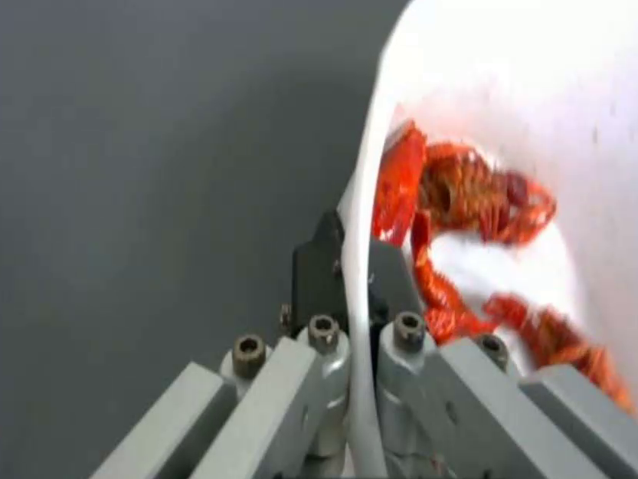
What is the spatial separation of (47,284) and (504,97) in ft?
0.834

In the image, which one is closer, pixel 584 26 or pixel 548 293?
pixel 584 26

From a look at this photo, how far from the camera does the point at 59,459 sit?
157 mm

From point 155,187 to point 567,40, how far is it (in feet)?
0.742

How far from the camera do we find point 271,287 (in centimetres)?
21.0

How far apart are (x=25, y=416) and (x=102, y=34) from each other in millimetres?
168

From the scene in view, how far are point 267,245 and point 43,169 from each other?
0.123 metres

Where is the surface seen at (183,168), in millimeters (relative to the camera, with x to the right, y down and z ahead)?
(-80, -31, 214)

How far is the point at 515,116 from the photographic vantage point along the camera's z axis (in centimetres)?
22.0

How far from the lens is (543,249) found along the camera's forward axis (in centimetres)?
23.4

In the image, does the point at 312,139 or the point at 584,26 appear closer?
the point at 584,26

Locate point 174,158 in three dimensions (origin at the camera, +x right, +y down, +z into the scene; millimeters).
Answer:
(-85, -36, 215)

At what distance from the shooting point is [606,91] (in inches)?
7.74

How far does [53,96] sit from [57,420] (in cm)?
13.3

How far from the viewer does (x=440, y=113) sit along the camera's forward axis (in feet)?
0.705

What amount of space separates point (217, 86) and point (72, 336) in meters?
0.139

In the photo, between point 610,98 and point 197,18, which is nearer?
point 610,98

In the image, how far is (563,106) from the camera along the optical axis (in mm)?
209

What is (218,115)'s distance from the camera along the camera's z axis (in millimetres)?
232

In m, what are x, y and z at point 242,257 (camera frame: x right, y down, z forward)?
(-0.044, 0.008, 0.210)

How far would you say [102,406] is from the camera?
0.549ft
